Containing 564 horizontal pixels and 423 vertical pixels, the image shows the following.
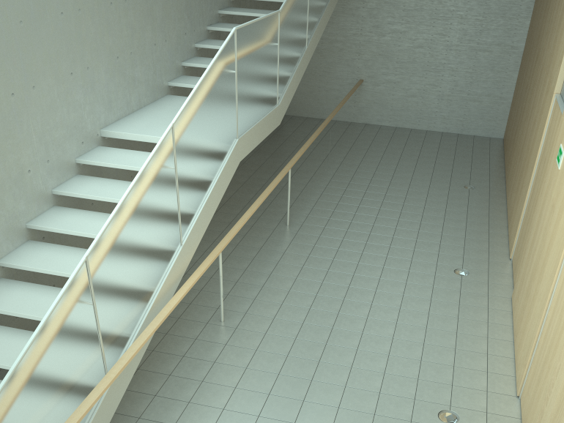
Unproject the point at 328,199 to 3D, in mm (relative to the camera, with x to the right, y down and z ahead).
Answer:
(722, -163, 9989)

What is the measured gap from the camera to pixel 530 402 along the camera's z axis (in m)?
4.96

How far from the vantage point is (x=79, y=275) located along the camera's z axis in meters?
4.04

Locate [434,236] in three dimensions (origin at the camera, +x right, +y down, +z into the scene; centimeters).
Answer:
(212, 35, 880)

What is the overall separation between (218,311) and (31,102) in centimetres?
262

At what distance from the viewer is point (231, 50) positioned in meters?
6.41

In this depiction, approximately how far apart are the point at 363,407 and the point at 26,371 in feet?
9.64

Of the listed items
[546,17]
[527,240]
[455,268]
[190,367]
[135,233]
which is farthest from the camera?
[546,17]

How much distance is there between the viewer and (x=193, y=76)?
30.0 ft

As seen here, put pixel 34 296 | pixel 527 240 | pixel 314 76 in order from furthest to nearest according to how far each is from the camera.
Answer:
pixel 314 76, pixel 527 240, pixel 34 296

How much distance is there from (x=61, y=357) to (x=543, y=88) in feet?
23.2

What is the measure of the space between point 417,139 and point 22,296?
9496mm

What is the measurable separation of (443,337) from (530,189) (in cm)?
248

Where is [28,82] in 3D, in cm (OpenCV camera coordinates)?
(-222, -108, 598)

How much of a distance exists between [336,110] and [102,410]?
8.06 metres

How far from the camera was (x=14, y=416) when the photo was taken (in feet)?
11.3

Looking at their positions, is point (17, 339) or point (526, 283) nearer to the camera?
point (17, 339)

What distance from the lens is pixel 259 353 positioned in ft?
19.8

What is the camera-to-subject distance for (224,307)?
6.86m

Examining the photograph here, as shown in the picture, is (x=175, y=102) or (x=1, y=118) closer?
(x=1, y=118)

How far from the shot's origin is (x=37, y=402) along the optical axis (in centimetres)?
364

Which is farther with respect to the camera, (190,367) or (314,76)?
(314,76)

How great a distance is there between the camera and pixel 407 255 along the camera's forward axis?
823cm
